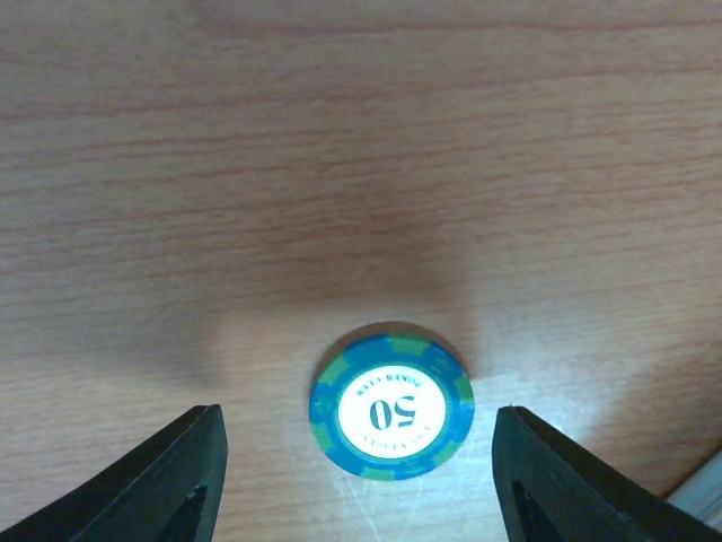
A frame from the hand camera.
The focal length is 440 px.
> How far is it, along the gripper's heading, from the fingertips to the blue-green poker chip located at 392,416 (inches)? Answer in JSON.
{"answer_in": 0.4}
